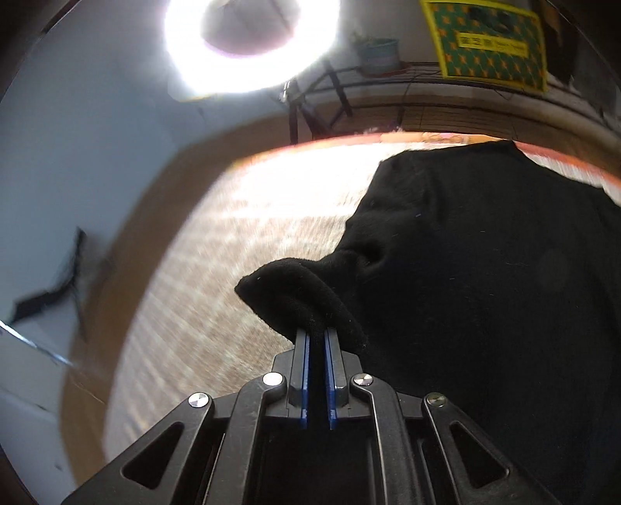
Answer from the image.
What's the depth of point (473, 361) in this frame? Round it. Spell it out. eleven centimetres
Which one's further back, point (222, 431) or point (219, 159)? point (219, 159)
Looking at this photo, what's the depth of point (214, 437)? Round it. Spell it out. six centimetres
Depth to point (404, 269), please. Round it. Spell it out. fourteen centimetres
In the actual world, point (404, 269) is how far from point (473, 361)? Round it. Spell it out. seven centimetres
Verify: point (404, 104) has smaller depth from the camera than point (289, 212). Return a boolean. false
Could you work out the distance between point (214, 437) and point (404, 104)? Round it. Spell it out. one hundred twelve centimetres
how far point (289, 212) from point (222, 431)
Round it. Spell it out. twenty-two centimetres
